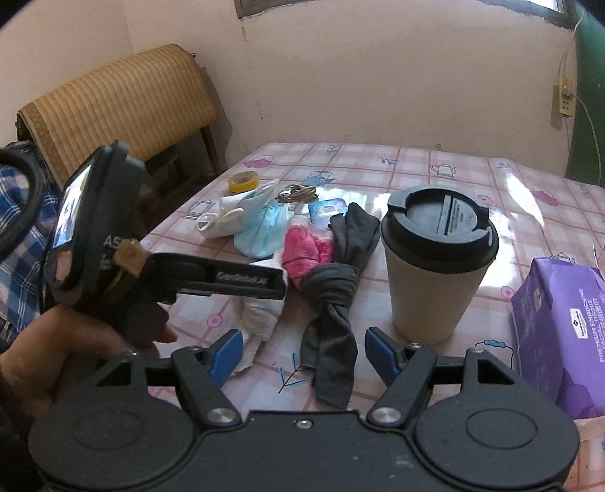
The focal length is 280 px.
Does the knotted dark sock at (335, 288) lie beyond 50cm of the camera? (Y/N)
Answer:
N
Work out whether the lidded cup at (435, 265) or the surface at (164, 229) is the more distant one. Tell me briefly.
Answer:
It's the surface at (164, 229).
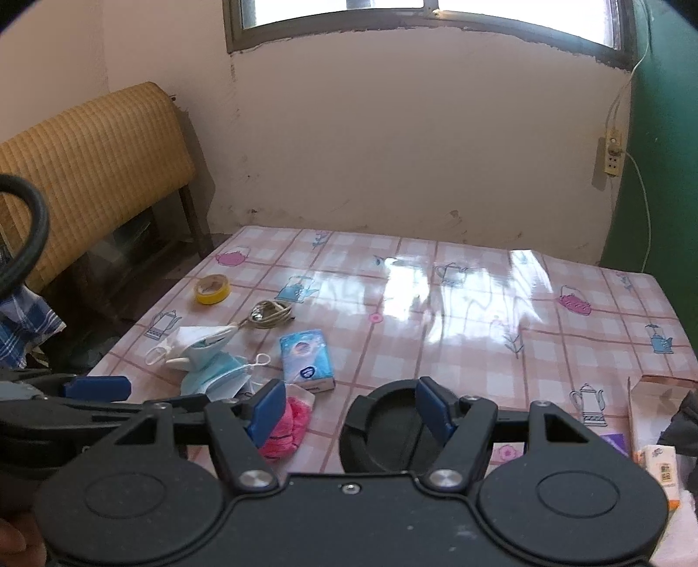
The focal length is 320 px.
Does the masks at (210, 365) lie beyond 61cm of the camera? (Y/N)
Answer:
N
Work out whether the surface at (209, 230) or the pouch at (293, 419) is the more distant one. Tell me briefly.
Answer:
It's the surface at (209, 230).
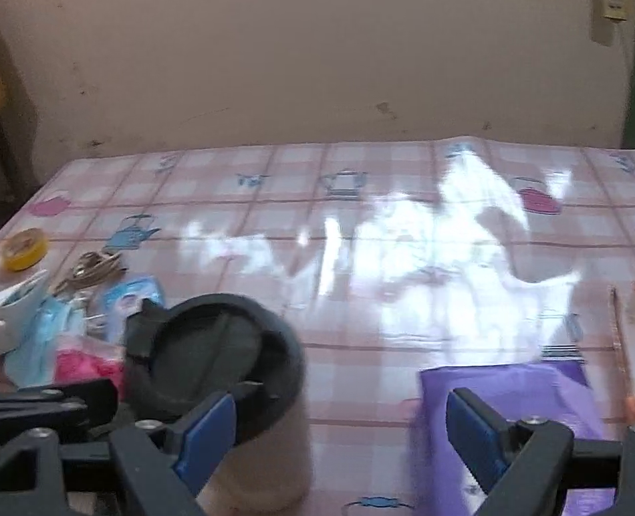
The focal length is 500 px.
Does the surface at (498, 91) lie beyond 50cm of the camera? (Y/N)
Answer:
Y
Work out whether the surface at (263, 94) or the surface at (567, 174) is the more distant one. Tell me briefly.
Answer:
It's the surface at (263, 94).
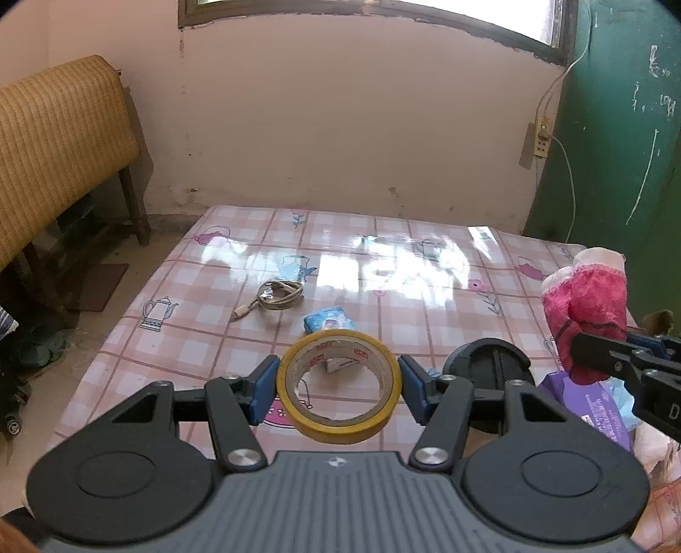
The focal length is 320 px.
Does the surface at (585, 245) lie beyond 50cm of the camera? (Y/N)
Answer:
Y
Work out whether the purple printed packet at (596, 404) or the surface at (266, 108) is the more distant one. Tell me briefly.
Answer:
It's the surface at (266, 108).
